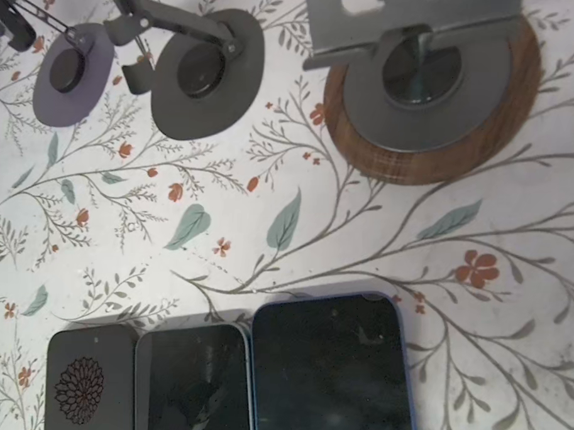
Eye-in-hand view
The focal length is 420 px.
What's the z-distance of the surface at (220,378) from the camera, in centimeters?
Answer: The depth is 20.8 cm.
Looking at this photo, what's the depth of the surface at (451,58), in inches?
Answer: Around 8.3 in.
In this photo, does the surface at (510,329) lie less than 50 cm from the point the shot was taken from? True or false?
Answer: true
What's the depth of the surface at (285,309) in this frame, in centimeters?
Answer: The camera is 20.7 cm from the surface at (285,309).
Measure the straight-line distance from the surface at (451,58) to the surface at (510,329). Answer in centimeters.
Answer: roughly 11.4 cm
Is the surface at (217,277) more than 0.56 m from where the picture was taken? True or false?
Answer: false
